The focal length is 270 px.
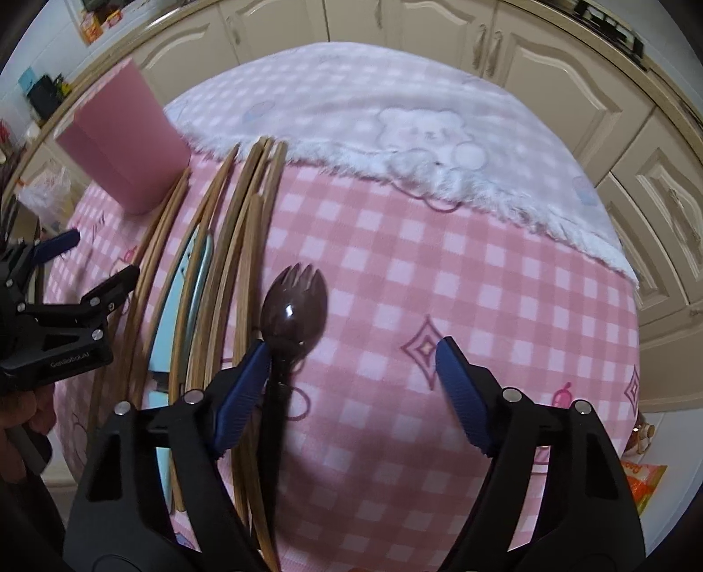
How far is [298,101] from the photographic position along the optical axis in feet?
0.634

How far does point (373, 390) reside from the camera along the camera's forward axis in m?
0.116

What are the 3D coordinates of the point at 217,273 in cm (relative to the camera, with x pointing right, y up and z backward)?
(-7.8, -0.1, -14.1)

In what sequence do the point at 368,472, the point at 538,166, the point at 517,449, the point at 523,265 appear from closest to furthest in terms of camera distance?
the point at 517,449
the point at 368,472
the point at 523,265
the point at 538,166

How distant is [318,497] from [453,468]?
0.066m

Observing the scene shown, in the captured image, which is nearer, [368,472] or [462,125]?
[368,472]

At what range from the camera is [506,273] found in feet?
0.428

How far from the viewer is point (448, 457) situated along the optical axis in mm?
100

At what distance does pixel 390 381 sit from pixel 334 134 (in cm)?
16.0

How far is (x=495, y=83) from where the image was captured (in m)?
0.504

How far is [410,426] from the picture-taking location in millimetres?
108

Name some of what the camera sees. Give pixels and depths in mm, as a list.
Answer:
- pale blue utensil (166, 330): 130 mm
- dark spork (294, 304): 133 mm

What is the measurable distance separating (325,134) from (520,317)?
17.0 cm

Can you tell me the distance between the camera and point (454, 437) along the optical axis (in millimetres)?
103

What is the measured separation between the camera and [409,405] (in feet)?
0.366

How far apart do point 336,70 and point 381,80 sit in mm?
51

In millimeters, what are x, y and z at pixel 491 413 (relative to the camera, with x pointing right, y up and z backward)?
(42, -43, -67)

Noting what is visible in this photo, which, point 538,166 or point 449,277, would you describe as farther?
point 538,166
